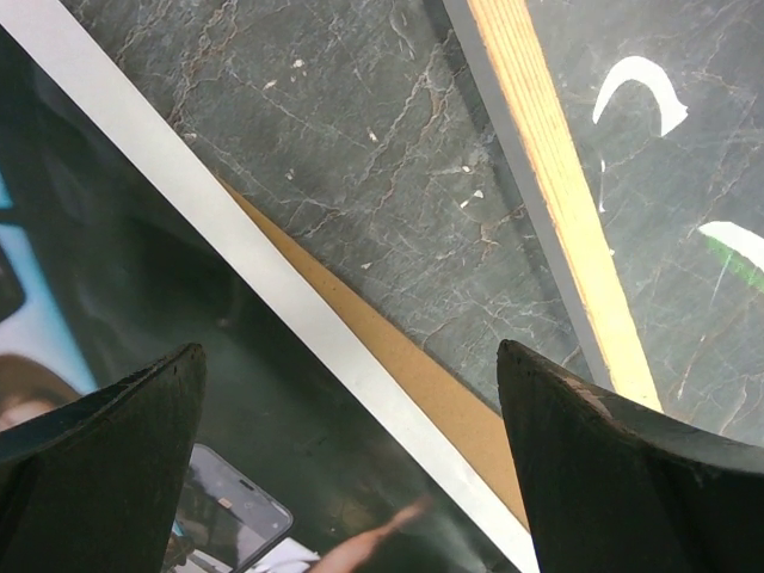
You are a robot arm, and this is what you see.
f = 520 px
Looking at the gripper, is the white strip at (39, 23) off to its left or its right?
left
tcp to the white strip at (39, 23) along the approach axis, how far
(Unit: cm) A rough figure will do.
about 7cm
